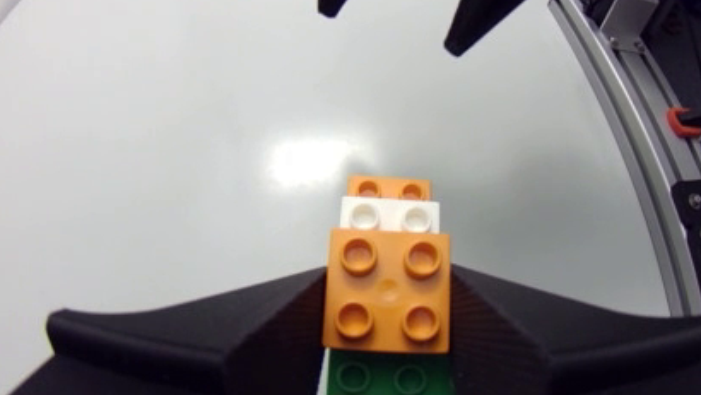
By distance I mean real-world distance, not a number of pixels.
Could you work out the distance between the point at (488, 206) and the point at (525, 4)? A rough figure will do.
28 cm

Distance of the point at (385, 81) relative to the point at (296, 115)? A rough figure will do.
8 cm

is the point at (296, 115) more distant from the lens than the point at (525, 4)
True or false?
false

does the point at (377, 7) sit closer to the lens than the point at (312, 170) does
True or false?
false

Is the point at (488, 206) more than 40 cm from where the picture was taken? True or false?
false

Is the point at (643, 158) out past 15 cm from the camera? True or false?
true

